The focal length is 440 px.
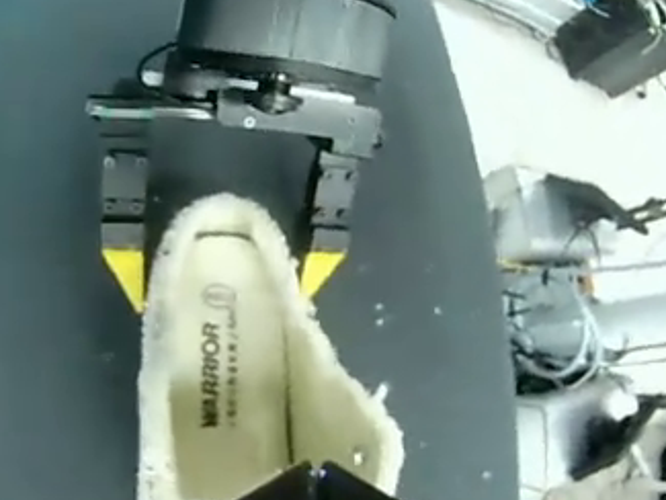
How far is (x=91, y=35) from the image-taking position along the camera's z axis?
241mm

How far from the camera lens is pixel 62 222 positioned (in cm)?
20.8

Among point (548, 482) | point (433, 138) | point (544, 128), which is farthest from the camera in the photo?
point (544, 128)

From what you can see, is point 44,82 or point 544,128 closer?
point 44,82

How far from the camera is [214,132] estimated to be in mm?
257

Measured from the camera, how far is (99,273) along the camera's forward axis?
0.689ft

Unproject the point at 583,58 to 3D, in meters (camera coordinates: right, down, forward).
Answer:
(1.191, -0.963, 1.690)

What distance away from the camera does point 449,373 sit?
0.28 m

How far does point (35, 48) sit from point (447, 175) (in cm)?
31.7

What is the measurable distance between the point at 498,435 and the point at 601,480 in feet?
4.17

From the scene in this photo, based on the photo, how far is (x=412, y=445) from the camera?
10.08 inches

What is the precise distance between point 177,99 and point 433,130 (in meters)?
0.22

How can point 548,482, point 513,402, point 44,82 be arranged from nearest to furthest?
point 44,82 → point 513,402 → point 548,482

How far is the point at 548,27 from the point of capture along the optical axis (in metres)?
1.70

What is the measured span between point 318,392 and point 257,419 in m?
0.04

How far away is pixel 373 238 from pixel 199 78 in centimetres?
15.5

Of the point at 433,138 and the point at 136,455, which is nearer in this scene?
the point at 136,455

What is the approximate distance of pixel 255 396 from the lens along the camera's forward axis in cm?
19.8

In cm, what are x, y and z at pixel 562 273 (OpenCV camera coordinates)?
(58.3, 4.3, 99.4)

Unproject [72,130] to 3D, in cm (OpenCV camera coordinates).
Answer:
(-15.5, -7.8, 22.2)

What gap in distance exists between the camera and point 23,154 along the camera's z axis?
206 mm

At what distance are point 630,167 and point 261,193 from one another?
2.47 m

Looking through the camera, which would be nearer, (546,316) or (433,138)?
(433,138)
